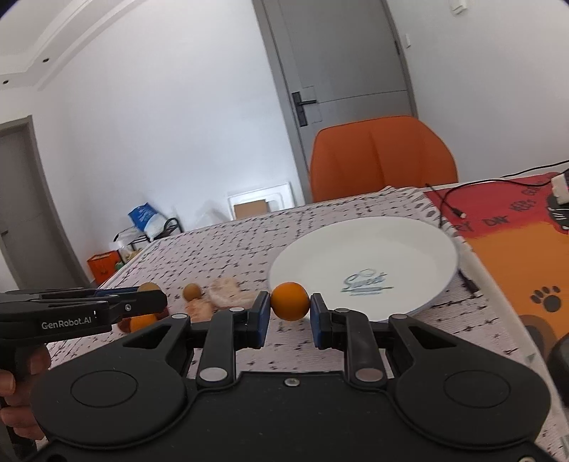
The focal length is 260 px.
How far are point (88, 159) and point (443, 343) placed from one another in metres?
2.707

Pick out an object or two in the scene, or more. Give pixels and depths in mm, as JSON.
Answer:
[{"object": "empty white plate", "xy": [408, 235], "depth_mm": 311}, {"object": "small smooth orange", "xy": [290, 300], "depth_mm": 134}]

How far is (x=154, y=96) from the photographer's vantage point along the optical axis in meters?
1.603

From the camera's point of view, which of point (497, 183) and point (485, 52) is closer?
point (497, 183)

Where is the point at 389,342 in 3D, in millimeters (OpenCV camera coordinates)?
(33, 37, 81)

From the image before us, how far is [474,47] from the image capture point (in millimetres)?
636

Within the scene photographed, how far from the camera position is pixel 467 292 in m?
0.224

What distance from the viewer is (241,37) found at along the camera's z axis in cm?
140.6

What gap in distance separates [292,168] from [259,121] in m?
0.401

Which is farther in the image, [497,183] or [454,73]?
[454,73]

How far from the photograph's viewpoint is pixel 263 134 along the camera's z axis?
1.692 meters

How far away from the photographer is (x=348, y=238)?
0.353m

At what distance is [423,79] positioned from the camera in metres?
1.236

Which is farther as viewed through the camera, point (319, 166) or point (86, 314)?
point (319, 166)

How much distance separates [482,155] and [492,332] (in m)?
1.061

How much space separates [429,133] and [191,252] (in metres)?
0.772

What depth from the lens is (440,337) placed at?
70 millimetres

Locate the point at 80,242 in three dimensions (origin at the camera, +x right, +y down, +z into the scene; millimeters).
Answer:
(-2279, 75, 2173)
